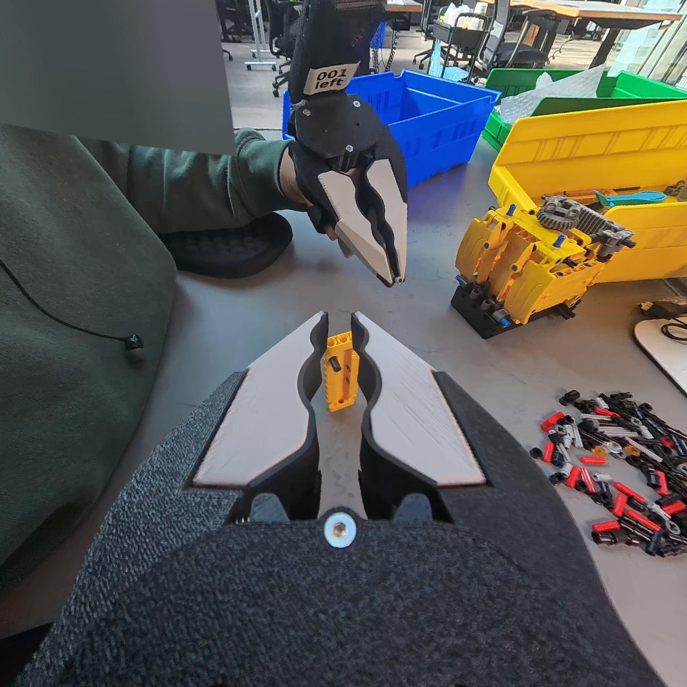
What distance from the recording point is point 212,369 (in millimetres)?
256

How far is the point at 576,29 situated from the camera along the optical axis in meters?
2.33

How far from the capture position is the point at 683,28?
3.38 meters

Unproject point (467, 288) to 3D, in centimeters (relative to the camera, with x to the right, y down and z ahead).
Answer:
(12.4, -5.5, 28.8)

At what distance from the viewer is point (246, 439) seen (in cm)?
7.2

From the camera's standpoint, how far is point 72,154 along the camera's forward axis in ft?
0.77

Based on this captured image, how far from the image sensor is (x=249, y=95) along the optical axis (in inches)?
126.95

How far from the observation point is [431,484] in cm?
6.3

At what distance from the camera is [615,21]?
206.8cm

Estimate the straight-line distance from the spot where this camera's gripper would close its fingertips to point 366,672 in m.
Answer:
0.13

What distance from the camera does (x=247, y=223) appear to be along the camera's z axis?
0.35m

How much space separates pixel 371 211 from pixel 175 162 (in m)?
0.23

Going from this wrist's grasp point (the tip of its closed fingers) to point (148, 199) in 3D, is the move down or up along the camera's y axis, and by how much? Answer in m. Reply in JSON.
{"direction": "up", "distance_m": 0.147}

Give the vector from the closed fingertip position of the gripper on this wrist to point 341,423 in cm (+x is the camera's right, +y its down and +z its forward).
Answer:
(-0.1, 7.8, 7.5)

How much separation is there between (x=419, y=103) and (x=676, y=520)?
0.69 m

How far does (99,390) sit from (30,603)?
0.12m

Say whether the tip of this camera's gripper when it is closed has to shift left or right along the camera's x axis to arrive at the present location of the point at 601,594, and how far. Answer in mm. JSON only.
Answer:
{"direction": "right", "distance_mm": 43}

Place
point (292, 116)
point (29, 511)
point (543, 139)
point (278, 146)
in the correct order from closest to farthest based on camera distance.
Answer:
point (29, 511), point (292, 116), point (278, 146), point (543, 139)

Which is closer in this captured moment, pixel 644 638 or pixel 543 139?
pixel 644 638

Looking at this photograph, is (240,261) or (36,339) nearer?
(36,339)

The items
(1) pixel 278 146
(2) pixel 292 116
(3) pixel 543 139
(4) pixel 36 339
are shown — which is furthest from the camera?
(3) pixel 543 139

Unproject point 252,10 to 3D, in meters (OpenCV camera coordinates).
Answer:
(-1.031, -3.752, 3.252)

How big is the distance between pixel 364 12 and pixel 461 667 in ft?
0.86

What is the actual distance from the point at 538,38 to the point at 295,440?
14.514 feet

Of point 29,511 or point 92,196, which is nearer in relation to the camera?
point 29,511

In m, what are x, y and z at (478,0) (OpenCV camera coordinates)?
(1.406, -3.565, 2.993)

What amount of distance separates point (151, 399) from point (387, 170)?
27.1 centimetres
